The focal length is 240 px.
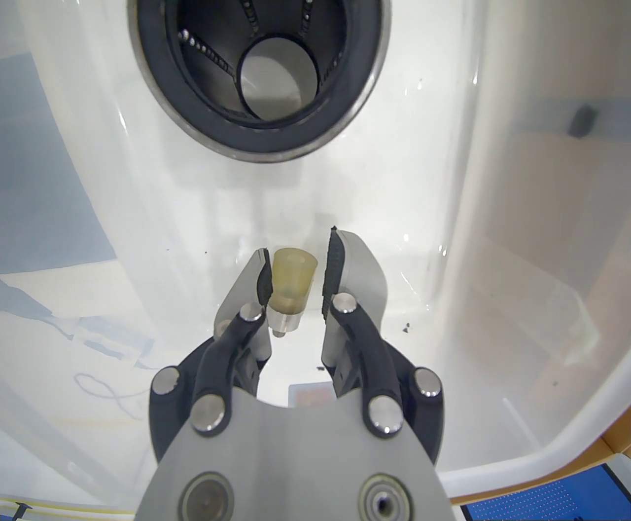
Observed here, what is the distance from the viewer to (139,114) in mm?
107

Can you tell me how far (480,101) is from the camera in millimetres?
106

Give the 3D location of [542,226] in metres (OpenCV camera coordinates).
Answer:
(0.098, -0.009, 0.091)

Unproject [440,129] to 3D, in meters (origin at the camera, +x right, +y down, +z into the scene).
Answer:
(0.066, -0.059, 0.113)

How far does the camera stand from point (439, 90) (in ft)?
0.346

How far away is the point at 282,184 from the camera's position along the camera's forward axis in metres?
0.124

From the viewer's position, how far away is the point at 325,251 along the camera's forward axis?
0.472 feet

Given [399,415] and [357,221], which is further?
[357,221]

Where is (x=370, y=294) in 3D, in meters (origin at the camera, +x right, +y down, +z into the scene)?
(0.026, 0.019, 0.097)

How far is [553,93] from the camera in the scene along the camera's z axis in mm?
80

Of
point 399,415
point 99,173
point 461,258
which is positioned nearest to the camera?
point 399,415

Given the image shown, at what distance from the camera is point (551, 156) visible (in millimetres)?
84

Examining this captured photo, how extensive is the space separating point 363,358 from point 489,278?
104mm

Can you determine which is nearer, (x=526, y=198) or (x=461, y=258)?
(x=526, y=198)

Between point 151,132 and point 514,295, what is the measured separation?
0.194 metres

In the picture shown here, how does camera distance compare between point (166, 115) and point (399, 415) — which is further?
point (166, 115)

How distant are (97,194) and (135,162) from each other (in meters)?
0.032

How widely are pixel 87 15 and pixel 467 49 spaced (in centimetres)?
16.6

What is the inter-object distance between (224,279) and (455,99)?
0.160m

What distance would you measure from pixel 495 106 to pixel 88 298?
0.920ft

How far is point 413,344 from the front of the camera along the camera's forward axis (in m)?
0.177

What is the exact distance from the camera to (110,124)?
0.356 feet

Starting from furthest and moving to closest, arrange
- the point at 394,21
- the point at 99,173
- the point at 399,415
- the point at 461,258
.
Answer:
the point at 461,258 → the point at 99,173 → the point at 394,21 → the point at 399,415
